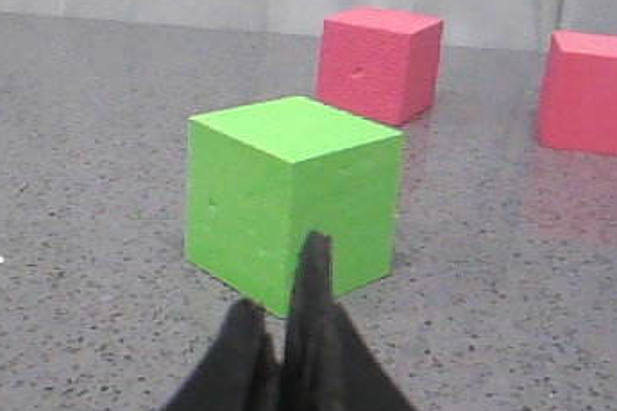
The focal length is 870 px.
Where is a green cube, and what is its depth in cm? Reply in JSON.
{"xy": [285, 168], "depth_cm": 30.3}
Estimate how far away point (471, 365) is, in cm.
30.0
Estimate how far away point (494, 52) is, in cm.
76.9
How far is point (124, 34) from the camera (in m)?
0.735
